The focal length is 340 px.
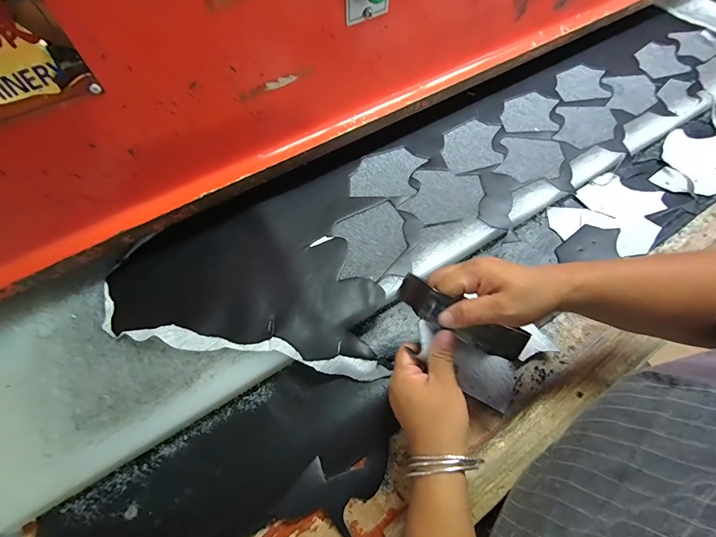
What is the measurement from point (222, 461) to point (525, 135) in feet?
2.192

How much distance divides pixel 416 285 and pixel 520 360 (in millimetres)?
175

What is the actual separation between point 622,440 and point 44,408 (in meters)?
0.527

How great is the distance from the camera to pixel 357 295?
0.448 m

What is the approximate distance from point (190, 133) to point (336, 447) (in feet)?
1.284

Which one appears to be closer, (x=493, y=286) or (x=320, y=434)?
(x=493, y=286)

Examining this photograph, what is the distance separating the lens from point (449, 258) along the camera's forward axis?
47.8 centimetres

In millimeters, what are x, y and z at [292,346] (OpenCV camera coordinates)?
(-79, 94, 413)

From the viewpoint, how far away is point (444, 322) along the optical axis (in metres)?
0.327

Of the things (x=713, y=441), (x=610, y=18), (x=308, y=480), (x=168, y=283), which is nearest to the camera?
(x=713, y=441)

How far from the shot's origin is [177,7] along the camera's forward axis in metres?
0.300

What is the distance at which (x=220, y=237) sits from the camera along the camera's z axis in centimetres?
49.3

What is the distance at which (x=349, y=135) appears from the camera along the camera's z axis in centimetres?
50.7

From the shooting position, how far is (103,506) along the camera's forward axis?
1.183 feet

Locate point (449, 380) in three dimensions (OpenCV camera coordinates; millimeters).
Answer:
(85, 104, 317)

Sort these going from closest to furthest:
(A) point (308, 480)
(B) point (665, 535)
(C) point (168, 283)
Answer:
1. (B) point (665, 535)
2. (A) point (308, 480)
3. (C) point (168, 283)

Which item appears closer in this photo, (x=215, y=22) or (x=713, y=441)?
(x=713, y=441)

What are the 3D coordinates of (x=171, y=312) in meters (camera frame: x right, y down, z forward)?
(-0.235, 0.055, 0.431)

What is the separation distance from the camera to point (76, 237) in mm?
390

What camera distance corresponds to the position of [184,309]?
43.5 centimetres

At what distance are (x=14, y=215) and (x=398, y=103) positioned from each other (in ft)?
1.613

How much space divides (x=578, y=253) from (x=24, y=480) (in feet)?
2.372

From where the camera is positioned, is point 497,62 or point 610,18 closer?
point 497,62
